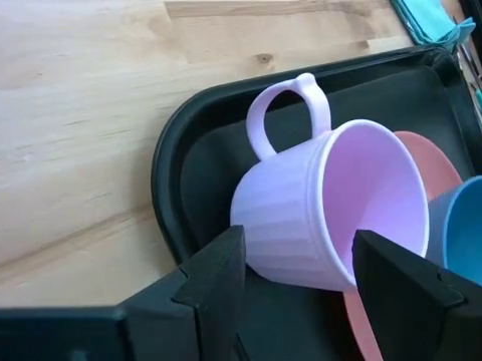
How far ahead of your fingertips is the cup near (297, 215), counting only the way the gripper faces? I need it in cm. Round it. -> 3
